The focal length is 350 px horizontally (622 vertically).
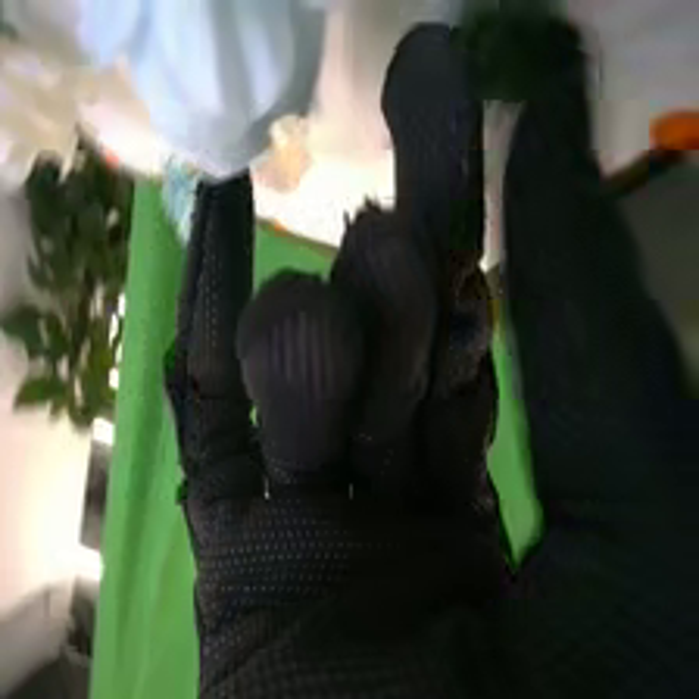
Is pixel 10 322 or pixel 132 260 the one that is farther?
pixel 10 322

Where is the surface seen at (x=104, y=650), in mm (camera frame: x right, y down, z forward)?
(-864, 595, 1215)

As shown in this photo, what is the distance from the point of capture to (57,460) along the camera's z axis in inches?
104.60

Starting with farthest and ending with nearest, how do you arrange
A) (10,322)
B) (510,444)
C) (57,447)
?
(57,447)
(10,322)
(510,444)

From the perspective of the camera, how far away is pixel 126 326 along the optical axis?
1172 millimetres

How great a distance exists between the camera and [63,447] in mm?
2694

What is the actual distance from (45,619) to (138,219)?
108.86 inches

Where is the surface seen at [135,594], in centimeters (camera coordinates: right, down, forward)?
(-75.6, 48.6, 121.9)

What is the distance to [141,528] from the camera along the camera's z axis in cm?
121.7

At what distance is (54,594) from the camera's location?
2834 millimetres

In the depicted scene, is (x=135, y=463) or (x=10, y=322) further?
(x=10, y=322)

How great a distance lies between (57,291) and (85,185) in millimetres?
418

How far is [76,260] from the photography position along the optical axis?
7.281ft

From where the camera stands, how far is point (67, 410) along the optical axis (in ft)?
7.548

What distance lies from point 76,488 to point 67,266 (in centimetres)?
126.0

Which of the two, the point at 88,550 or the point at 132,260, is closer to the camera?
the point at 132,260

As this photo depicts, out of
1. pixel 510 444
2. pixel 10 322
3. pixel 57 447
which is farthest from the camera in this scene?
pixel 57 447

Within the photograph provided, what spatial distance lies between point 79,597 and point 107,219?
1973 millimetres

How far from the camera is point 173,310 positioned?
1.210 m

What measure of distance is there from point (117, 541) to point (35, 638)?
2.390 m

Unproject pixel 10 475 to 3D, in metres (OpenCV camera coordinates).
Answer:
(-2.253, 0.479, 2.309)

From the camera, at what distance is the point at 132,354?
1175mm

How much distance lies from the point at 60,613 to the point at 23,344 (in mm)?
1535
